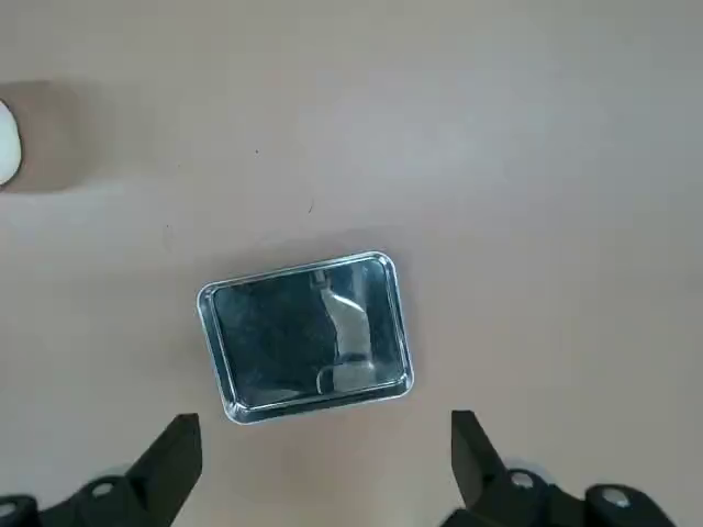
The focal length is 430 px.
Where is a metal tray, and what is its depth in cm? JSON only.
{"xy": [305, 337], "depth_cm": 58.3}
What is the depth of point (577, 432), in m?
0.607
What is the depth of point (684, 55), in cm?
52.7
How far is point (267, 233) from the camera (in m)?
0.565
